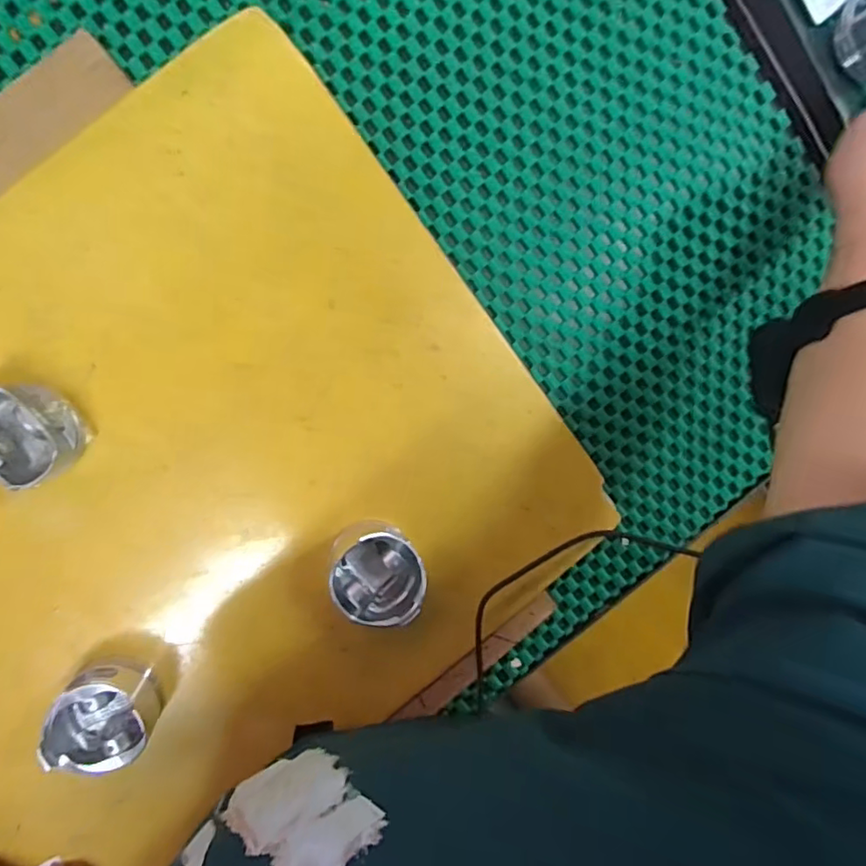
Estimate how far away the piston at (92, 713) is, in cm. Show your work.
Endpoints: (44, 719), (158, 718)
True span ~ 8.8 cm
Span in the image = sqrt((158 - 44)**2 + (719 - 718)**2) = 114 px
Focal length ~ 580 px
Distance from the camera = focal length * true span / span in the image = 580 * 8.8 / 114 = 44.8 cm
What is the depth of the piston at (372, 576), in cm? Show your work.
Endpoints: (376, 523), (376, 628)
True span ~ 8.3 cm
Span in the image = 628 - 523 = 105 px
Distance from the camera = focal length * true span / span in the image = 580 * 8.3 / 105 = 45.8 cm
